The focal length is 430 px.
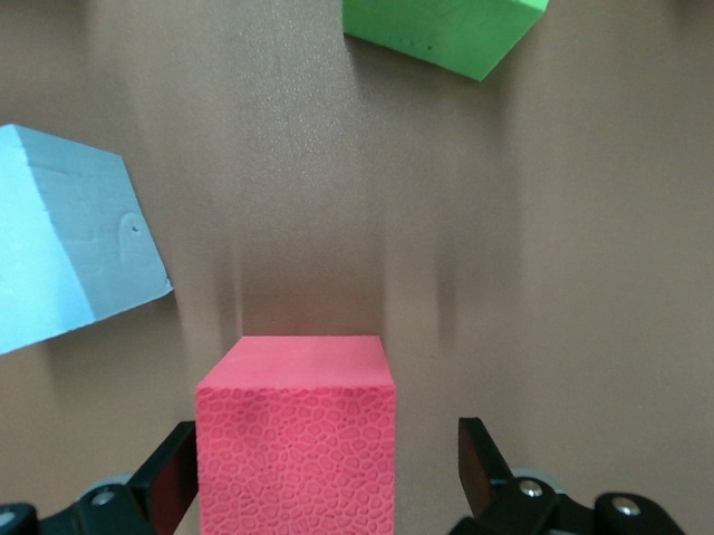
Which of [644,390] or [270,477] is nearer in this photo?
[270,477]

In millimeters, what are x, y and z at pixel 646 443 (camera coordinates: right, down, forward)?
(134, 81, 200)

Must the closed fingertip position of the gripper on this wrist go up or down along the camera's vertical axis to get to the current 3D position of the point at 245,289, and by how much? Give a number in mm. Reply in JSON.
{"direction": "up", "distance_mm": 51}

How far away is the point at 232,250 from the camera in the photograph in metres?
0.18

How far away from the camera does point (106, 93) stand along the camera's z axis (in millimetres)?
175

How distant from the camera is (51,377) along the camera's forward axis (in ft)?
0.61

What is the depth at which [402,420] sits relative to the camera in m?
0.19

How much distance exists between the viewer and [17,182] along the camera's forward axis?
122 mm

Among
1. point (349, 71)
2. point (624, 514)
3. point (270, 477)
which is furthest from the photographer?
point (349, 71)

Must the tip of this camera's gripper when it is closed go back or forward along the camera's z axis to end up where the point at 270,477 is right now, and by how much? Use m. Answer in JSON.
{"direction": "back", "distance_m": 0.036}

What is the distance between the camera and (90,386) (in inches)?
7.39

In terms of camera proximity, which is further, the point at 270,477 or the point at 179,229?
the point at 179,229

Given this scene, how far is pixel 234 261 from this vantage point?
0.605 ft

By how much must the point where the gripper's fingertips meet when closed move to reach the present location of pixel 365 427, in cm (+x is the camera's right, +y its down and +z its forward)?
(1.3, -1.3, -3.7)

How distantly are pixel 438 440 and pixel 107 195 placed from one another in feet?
0.56

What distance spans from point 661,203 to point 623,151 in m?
0.03

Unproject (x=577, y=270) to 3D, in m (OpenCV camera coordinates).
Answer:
(0.096, 0.000, 0.190)

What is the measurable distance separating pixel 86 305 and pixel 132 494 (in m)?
0.06

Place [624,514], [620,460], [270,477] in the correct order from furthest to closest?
[620,460] > [270,477] > [624,514]

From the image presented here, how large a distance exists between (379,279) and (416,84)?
0.08 meters

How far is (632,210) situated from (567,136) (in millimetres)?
44

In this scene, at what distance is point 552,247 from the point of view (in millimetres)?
188

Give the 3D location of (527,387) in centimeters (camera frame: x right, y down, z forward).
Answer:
(7.6, 5.4, 19.5)

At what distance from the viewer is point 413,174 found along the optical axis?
18.3 centimetres

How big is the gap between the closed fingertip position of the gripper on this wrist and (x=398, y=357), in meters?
0.04

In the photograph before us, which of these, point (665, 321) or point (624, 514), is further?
point (665, 321)

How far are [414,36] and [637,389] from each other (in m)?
0.18
